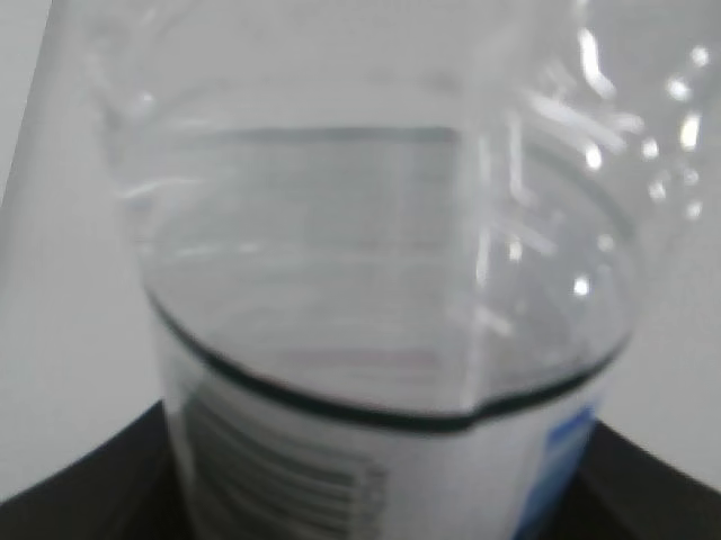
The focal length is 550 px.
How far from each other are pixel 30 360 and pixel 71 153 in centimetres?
13.2

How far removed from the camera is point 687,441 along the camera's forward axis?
0.28m

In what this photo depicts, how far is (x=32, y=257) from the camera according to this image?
1.117 ft

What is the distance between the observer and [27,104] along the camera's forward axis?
0.37 meters

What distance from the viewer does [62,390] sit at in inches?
12.63

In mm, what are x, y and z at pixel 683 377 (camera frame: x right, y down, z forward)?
(169, 67, 295)

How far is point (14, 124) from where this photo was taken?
0.35m

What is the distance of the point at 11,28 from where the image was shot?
0.38 meters

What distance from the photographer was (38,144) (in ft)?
1.21

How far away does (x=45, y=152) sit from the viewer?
366mm

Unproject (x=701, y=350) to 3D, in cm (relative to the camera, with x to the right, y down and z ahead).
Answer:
(18.2, 5.4, 30.0)

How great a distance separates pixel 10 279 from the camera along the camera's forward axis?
336 mm

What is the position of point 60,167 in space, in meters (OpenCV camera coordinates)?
(-0.195, -0.053, 0.359)

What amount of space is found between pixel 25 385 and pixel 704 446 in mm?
367
